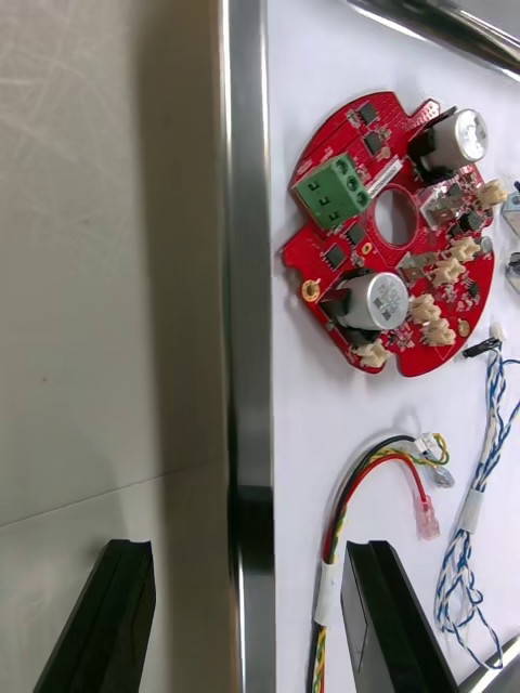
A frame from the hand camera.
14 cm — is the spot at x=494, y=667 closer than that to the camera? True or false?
False.
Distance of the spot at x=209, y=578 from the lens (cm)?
About 12.8 cm.
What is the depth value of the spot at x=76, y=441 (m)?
0.101 m, roughly.
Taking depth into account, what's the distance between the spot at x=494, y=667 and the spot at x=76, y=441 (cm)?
Approximately 27.8 cm.
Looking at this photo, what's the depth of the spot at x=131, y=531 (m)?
Its depth is about 0.112 m.
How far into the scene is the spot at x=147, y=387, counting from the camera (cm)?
It's roughly 11.0 cm from the lens.
